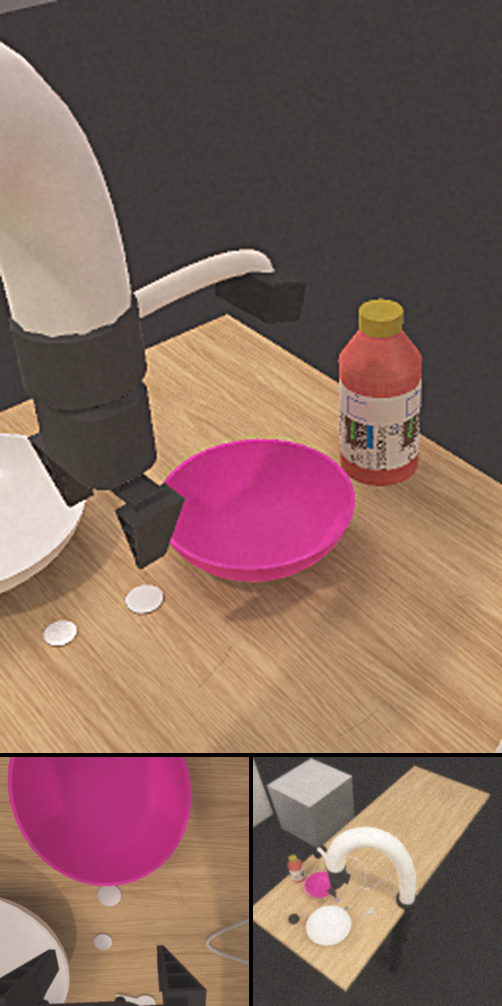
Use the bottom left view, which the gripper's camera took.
Q1. how much to move the arm left or right and up or down so it lines up with the bowl at pixel 101,813
No need to be exact. Answer in a sentence.
A1. The planar move that aligns the end effector with the bowl at pixel 101,813 is 1 centimeter to the left and 10 centimeters up.

Q2. Which side of the fingers is the key at pixel 139,999 on, and how far over? No need to be exact. Answer in a sentence.
A2. Lining my fingers up with the key at pixel 139,999 takes a sideways move of 2 centimeters to the right.

Q3. What's the approach-axis offset to the key at pixel 139,999 from the fingertips? No need to be exact. Answer in a sentence.
A3. Measured along the approach axis, the fingertips are short of the key at pixel 139,999 by 8 centimeters.

Q4. By how much should the gripper move forward to bring its tips level with the bowl at pixel 101,813? No need to be exact. Answer in a sentence.
A4. In the pointing direction, the distance still to close between the jaws and the bowl at pixel 101,813 is 8 centimeters.

Q5. What's the range from the camera to the coin at pixel 109,895? No need to be exact. Answer in a sentence.
A5. As far as I can tell, the coin at pixel 109,895 is 21 centimeters from the camera.

